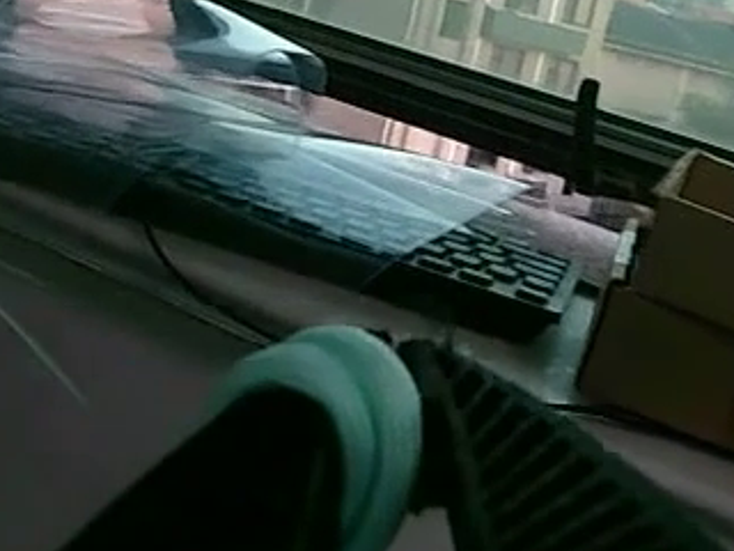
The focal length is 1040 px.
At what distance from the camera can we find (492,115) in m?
0.808

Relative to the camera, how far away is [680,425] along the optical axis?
1.465 ft

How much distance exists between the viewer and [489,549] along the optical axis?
9.7 centimetres

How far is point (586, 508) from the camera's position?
0.331 feet

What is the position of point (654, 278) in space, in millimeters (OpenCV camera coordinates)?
(118, 2, 421)

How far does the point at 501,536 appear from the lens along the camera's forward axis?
0.324 feet

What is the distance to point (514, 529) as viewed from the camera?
10.0cm

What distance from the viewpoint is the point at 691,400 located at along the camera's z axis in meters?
0.441

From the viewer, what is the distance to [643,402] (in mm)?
445

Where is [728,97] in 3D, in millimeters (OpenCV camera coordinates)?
(277, -135, 771)

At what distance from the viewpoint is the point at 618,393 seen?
44.7 cm
